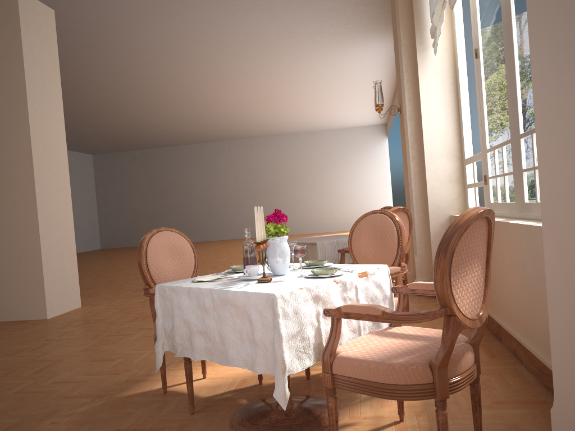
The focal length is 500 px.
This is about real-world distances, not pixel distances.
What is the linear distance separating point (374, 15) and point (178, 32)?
3189 mm

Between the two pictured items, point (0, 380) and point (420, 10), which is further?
point (420, 10)

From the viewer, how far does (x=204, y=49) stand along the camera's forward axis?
29.6ft

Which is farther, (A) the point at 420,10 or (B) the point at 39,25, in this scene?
(B) the point at 39,25

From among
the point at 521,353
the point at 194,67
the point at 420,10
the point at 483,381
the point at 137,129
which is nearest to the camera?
the point at 483,381

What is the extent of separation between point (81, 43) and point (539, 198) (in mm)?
7781

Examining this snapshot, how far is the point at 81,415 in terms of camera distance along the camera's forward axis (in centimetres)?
257

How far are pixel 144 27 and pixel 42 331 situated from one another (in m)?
5.03

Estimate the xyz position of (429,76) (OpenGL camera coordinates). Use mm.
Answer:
(1371, 1397, -4796)

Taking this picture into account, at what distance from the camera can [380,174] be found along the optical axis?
63.0 feet

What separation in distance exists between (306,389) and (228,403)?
1.37 feet

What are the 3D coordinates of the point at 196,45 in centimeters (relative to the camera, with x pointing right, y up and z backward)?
(-160, 310, -874)

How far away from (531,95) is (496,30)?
827 millimetres

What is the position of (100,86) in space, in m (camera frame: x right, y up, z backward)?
(-4.06, 2.94, -10.81)

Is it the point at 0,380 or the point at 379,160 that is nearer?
the point at 0,380

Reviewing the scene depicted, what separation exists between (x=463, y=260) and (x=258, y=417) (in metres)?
1.21

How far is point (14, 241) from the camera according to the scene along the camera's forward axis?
5482mm

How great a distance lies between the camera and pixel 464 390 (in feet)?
8.18

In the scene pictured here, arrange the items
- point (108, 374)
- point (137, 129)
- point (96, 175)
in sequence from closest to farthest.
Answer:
point (108, 374)
point (137, 129)
point (96, 175)

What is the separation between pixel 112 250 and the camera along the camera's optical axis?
62.6 ft

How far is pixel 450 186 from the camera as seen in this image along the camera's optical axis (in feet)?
15.8

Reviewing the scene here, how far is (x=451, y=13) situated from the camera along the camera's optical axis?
4.74m

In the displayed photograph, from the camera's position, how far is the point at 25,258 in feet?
17.9
